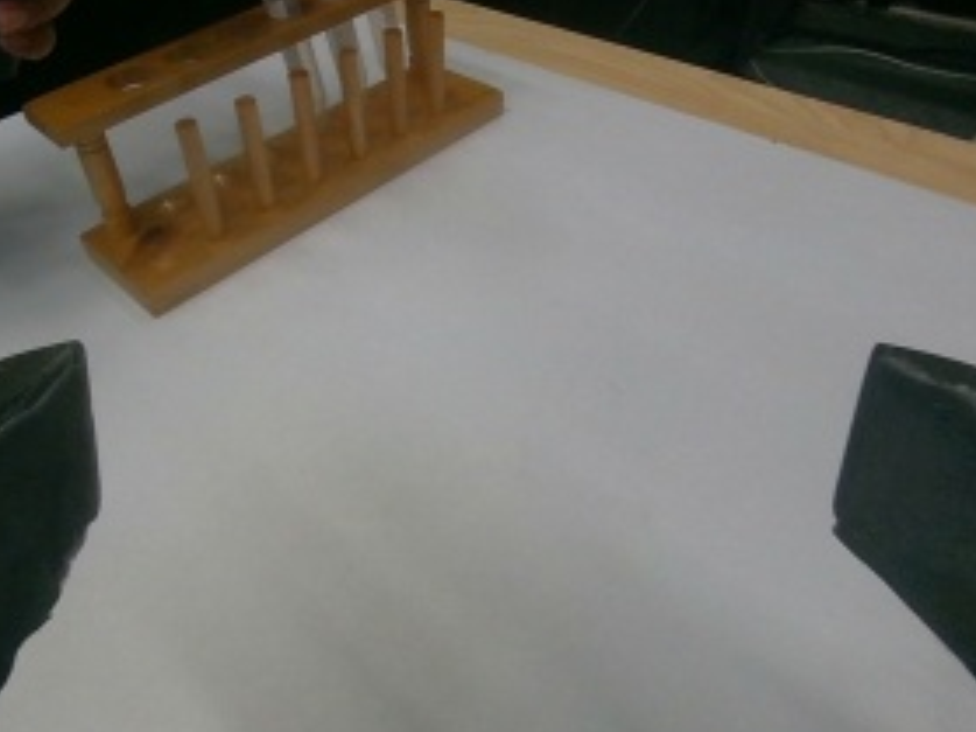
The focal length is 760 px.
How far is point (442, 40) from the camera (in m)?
0.41
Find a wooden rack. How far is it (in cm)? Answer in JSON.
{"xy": [169, 243], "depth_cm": 36.0}
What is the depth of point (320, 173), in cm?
38.2
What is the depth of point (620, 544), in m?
0.24
